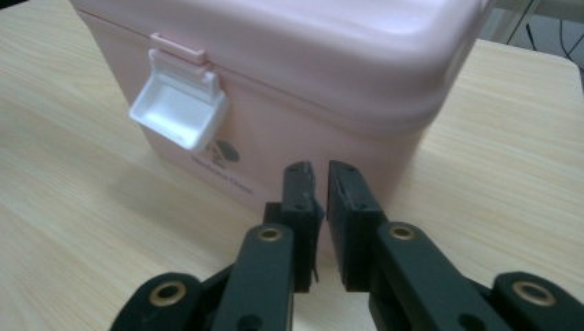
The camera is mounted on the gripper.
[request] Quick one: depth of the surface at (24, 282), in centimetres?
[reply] 19.6
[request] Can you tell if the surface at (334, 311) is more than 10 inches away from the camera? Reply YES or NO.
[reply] NO
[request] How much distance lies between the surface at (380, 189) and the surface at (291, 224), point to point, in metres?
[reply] 0.071
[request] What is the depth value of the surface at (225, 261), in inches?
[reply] 8.1
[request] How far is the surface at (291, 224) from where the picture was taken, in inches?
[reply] 3.0
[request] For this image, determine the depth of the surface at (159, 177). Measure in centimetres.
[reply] 25.5
